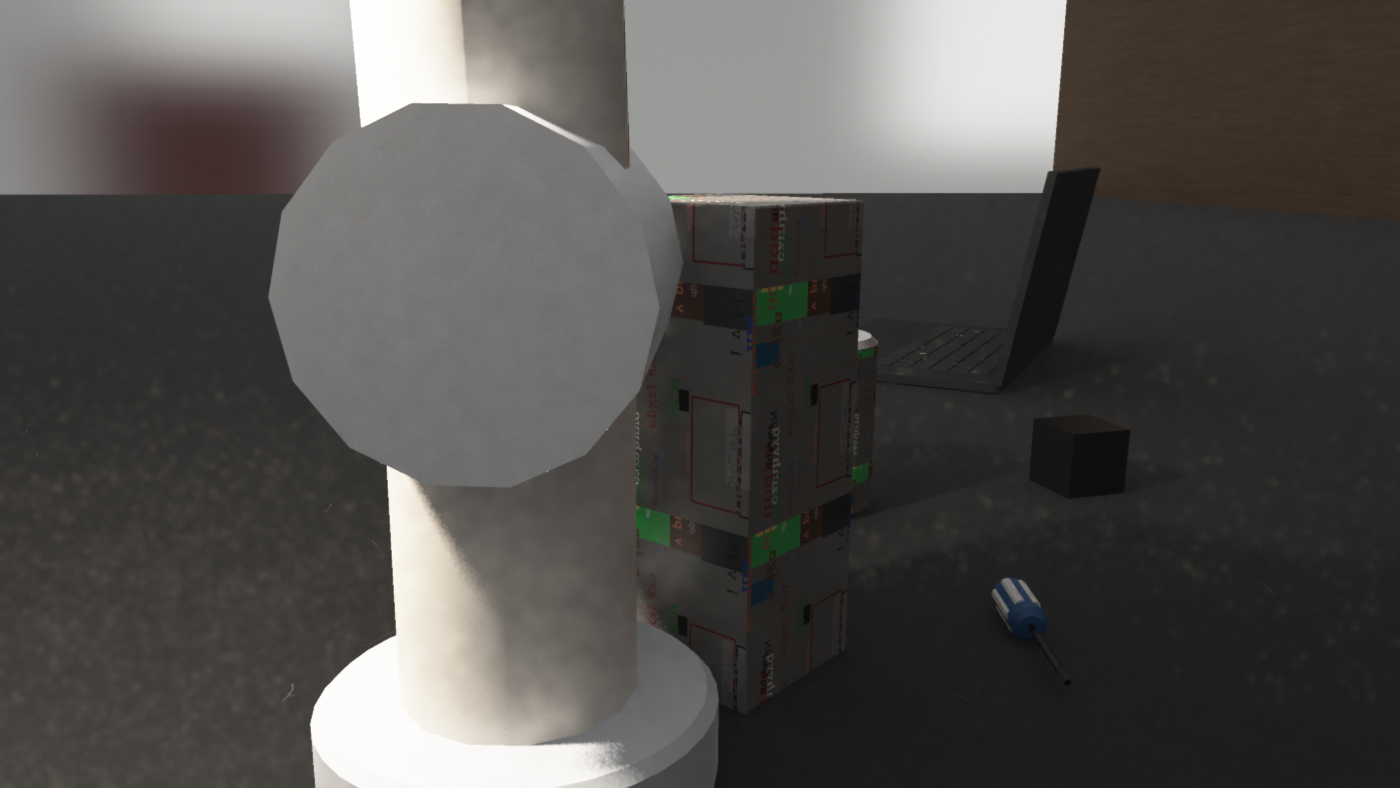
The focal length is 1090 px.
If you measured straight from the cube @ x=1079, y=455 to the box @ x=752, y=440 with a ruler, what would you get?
0.370 metres
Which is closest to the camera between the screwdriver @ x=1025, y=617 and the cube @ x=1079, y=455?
the screwdriver
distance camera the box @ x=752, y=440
0.411 metres
